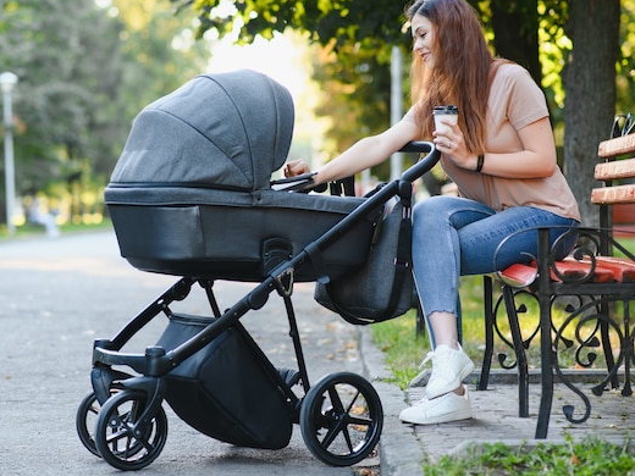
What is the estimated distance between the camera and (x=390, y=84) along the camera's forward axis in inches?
1726

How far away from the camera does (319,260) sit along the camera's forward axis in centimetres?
837

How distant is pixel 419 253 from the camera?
8.64m

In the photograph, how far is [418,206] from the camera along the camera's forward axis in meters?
8.81

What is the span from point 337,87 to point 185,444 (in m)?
45.4

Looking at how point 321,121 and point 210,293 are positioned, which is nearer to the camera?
point 210,293

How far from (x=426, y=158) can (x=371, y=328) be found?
8626 mm

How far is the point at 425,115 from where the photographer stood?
9298mm

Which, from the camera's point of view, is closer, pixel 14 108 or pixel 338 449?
pixel 338 449

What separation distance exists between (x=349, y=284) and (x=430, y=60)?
1015mm

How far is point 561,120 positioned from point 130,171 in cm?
2301

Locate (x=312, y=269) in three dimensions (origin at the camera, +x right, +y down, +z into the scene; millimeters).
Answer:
(-22, 124, 8523)

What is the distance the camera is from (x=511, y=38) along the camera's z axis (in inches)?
844

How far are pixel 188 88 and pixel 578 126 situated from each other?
986 cm

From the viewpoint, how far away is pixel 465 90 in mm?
8948

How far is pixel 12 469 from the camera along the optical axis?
28.1ft

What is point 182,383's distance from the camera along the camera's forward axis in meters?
8.18

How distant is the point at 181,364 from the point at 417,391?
268cm

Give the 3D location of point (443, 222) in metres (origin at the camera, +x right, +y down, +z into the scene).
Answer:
(0.51, -0.06, 8.70)

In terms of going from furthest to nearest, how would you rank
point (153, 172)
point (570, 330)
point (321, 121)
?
point (321, 121)
point (570, 330)
point (153, 172)

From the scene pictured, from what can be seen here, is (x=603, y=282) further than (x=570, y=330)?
No

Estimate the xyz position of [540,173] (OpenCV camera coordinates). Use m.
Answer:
(0.92, -0.27, 8.90)

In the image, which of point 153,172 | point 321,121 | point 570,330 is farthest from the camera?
point 321,121
